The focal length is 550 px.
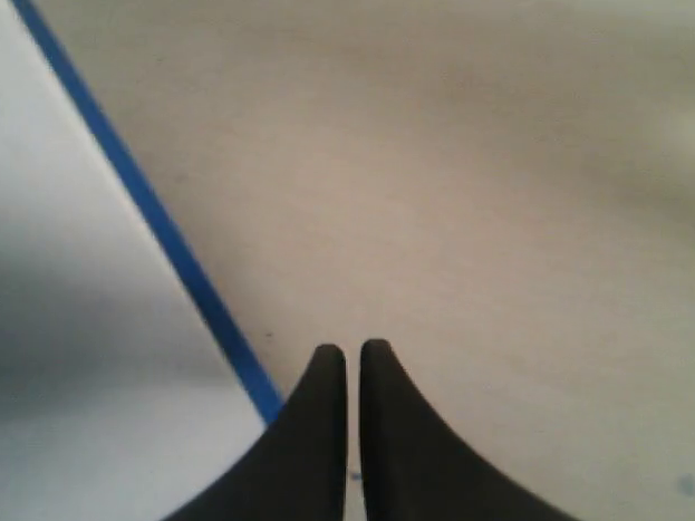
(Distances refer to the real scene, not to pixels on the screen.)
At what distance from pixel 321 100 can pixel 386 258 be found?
6.0 cm

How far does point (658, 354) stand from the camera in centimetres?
14.4

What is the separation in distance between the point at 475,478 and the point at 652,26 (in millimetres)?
159

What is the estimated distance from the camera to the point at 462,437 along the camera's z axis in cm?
14.8

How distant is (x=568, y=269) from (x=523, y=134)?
0.142ft

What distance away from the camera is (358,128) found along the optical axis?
0.18m

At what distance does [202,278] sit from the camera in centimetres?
17.6

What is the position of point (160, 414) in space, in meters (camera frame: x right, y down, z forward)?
(-0.055, 0.045, 0.164)

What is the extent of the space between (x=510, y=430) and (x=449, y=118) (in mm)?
93

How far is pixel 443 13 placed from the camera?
183 mm

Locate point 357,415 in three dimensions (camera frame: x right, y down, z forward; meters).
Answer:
(0.002, 0.027, 0.096)

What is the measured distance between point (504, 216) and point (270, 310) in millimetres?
76

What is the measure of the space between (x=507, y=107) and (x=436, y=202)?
38mm

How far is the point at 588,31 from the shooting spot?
6.73 inches

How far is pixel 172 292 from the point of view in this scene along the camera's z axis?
17.4 centimetres

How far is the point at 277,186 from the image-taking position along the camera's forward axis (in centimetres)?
17.9

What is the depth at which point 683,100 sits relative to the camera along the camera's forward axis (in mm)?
159

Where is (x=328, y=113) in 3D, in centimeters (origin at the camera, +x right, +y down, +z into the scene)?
(-0.6, -4.9, 18.2)
